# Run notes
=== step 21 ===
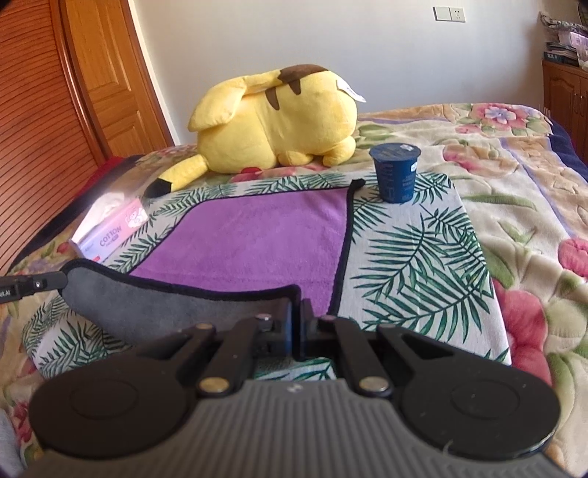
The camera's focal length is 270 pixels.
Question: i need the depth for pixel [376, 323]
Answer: It's 21.0 cm away.

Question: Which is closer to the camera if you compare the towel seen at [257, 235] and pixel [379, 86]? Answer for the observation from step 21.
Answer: The towel seen at [257, 235] is closer.

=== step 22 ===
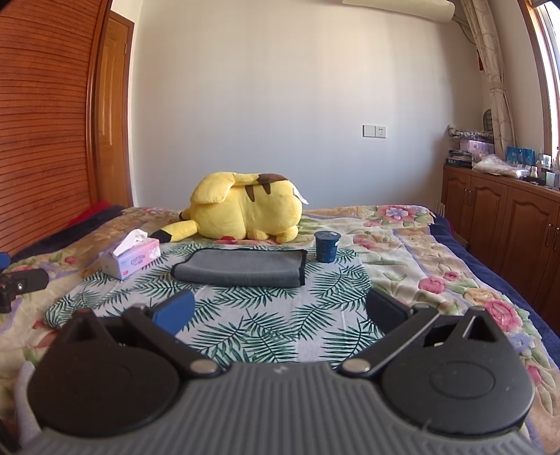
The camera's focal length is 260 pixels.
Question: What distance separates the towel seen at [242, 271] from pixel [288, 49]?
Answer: That's roughly 167.0 cm.

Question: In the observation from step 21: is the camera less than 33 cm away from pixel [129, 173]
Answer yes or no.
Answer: no

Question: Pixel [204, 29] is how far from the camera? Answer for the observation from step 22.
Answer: Maybe 147.8 cm.

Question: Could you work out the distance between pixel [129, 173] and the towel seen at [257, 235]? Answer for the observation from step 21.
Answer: It comes to 69.9 cm.

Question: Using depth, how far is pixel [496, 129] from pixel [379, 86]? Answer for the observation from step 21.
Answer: Around 92.5 cm, point to point.

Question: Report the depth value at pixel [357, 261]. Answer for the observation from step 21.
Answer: Pixel [357, 261] sits about 27.2 cm away.

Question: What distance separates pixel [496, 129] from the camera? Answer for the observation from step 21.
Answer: The camera is 51.1 cm from pixel [496, 129].

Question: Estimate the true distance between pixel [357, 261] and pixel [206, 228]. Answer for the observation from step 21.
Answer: Somewhere around 23.0 cm.

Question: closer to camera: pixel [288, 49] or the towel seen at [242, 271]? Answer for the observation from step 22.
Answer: Closer: the towel seen at [242, 271]

